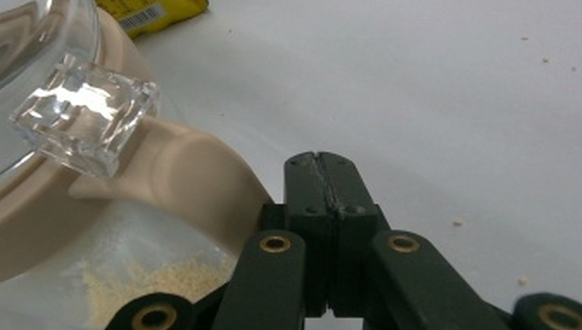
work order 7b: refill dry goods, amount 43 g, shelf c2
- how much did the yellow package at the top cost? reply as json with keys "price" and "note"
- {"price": null, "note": "can't tell the price from the photo"}
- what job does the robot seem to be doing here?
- it seems to be working around a clear and beige container with pale crumbs or grains, though the exact task isn't clear.
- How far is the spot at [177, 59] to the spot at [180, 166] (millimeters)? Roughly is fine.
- 180 millimeters
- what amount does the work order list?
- the work order lists an amount of 43 g.
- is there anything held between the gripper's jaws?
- nothing that i can see
